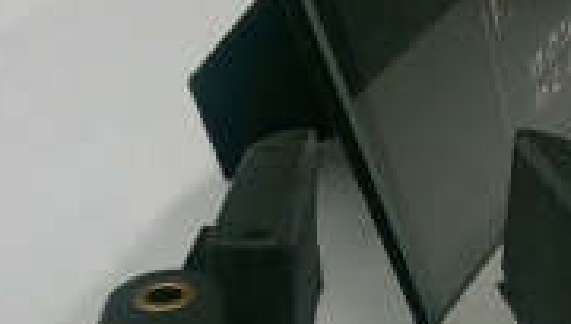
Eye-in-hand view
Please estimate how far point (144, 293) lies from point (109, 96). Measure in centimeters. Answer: approx. 18.6 cm
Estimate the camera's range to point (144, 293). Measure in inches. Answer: approx. 3.1 in
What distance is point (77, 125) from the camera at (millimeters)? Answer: approx. 249 mm
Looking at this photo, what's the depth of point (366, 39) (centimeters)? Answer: approx. 10.5 cm
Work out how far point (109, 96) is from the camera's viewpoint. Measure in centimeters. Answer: approx. 25.6 cm
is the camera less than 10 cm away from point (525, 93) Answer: no
